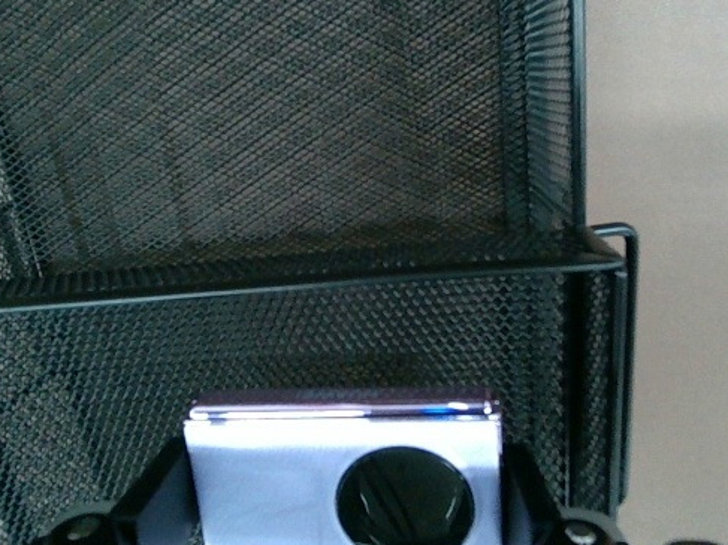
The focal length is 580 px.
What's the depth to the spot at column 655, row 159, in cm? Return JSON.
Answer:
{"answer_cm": 26.7}
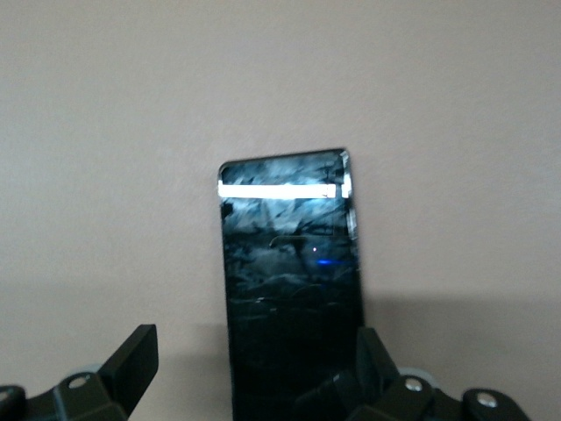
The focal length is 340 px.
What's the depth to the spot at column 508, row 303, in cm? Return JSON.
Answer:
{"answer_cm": 17.3}
